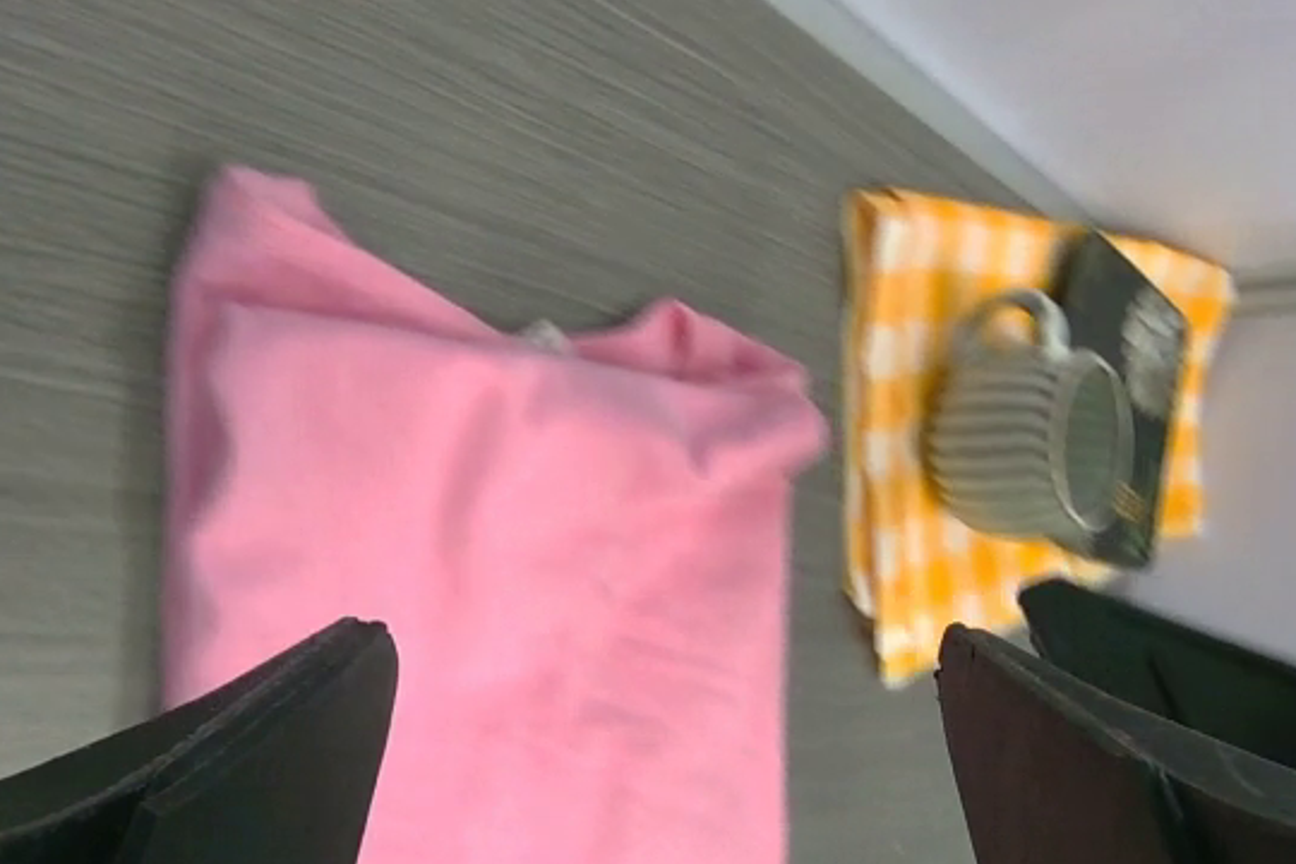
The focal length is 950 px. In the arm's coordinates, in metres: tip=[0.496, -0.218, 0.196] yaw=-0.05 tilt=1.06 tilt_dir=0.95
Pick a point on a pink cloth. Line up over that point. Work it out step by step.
Pink cloth: pixel (558, 524)
Going straight down, the gripper lands at: (287, 571)
Error right in the picture ≈ 0.085 m
Error up in the picture ≈ 0.009 m
Picture right, in the arm's axes = (cos(yaw), sin(yaw)) = (cos(-0.05), sin(-0.05)) = (0.999, -0.050)
Picture up, in the arm's axes = (-sin(yaw), cos(yaw)) = (0.050, 0.999)
Move = error right · picture right + error up · picture up = 0.085 · (0.999, -0.050) + 0.009 · (0.050, 0.999) = (0.085, 0.005) m
Target = tip + move = (0.496, -0.218) + (0.085, 0.005) = (0.581, -0.213) m
Distance to move = √(0.085² + 0.005²) = 0.085 m
Lined up already (within 0.02 m)? 0.085 ≥ 0.02, so no
